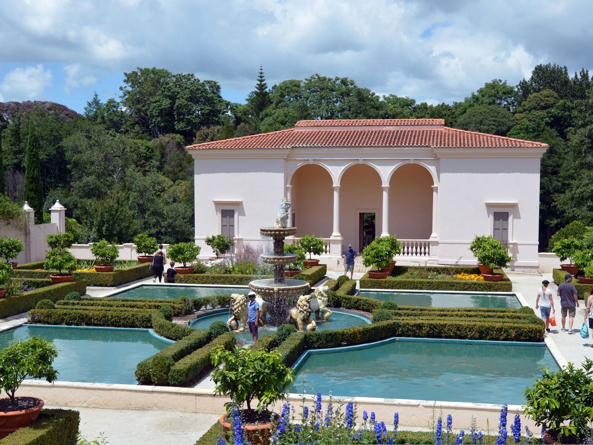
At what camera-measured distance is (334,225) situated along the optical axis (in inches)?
1217

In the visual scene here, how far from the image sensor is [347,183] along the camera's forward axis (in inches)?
1337

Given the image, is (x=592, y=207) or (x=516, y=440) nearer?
(x=516, y=440)

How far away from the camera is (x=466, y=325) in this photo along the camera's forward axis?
1498 centimetres

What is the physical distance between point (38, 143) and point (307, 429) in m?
54.2

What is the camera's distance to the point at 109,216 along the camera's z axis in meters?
34.7

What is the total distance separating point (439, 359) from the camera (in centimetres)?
1333

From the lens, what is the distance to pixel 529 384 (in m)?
11.2

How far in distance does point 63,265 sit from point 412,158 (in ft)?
55.6

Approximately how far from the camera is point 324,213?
34.2m

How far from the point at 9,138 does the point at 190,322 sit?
151 ft

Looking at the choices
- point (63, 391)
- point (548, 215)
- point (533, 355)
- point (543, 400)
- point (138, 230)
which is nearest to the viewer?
point (543, 400)

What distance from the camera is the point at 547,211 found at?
49502 millimetres

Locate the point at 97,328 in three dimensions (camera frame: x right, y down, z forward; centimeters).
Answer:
(-542, 289, 1647)

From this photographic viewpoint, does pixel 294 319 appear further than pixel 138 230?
No

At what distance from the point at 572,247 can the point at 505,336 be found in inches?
493

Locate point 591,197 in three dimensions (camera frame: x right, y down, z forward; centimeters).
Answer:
(2066, -175, 4148)

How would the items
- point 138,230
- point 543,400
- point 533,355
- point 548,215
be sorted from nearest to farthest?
point 543,400, point 533,355, point 138,230, point 548,215

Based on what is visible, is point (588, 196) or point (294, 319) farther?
point (588, 196)

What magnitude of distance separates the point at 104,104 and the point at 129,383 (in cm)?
6489

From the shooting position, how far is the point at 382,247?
2304 cm

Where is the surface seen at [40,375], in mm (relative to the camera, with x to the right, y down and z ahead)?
(-3600, 2160, 8548)

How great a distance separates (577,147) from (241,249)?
1032 inches
